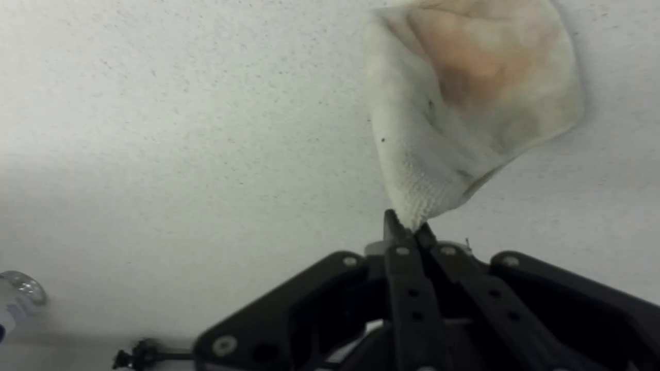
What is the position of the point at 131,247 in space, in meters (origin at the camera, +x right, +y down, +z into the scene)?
(-0.271, 0.083, 0.515)

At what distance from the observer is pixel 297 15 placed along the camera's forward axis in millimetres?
332

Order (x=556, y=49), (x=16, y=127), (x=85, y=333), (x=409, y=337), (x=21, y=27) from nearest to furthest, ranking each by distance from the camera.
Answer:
(x=409, y=337)
(x=556, y=49)
(x=21, y=27)
(x=16, y=127)
(x=85, y=333)

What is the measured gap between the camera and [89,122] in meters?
0.425

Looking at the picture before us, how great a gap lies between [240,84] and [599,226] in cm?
39.0

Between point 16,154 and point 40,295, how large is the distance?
0.855 ft

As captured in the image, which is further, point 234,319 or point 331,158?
point 331,158

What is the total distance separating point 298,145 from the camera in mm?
396

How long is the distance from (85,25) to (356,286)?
399 mm

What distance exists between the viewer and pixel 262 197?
1.434 ft

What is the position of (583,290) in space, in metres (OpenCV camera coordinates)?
(0.070, 0.029, 0.104)

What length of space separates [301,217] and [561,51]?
11.73 inches

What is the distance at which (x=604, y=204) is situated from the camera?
14.68 inches

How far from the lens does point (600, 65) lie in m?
0.312

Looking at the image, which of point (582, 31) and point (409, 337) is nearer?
point (409, 337)

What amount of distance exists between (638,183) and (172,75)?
0.462 metres

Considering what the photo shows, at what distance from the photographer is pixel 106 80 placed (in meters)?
0.394

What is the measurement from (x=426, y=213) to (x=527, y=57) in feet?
0.757

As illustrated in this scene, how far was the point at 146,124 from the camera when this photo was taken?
16.30 inches

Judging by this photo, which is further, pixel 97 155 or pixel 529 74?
pixel 97 155

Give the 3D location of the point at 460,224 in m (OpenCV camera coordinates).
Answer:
(0.142, 0.043, 0.416)

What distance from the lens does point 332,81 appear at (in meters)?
0.356

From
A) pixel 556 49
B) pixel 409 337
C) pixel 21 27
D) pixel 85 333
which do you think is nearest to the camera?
pixel 409 337
